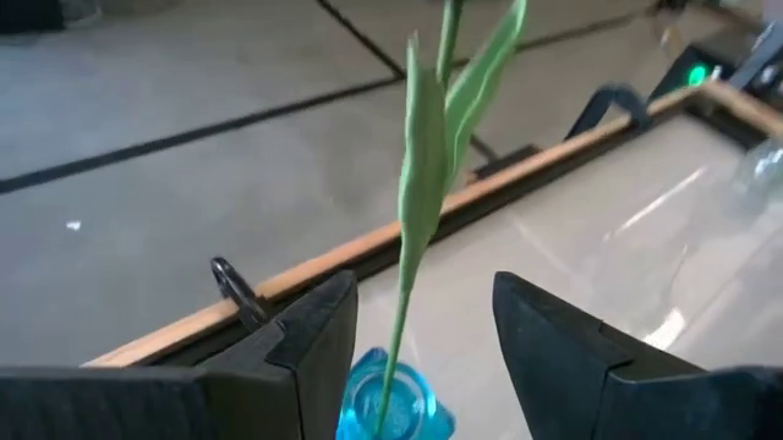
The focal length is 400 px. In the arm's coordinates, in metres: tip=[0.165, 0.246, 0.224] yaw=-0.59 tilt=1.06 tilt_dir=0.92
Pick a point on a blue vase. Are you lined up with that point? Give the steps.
Blue vase: at (420, 421)
Where the gripper would land if lowered straight down: (391, 413)
Error right in the picture ≈ 0.014 m
Error up in the picture ≈ -0.004 m
Picture right, in the arm's axes = (cos(yaw), sin(yaw)) = (cos(-0.59), sin(-0.59)) = (0.831, -0.556)
Picture up, in the arm's axes = (-sin(yaw), cos(yaw)) = (0.556, 0.831)
Move = error right · picture right + error up · picture up = 0.014 · (0.831, -0.556) + (-0.004) · (0.556, 0.831) = (0.009, -0.011) m
Goal = tip + move = (0.165, 0.246) + (0.009, -0.011) = (0.174, 0.235) m
Length of the move = √(0.009² + (-0.011)²) = 0.014 m
Lined up (within 0.02 m)? 0.014 < 0.02, so yes
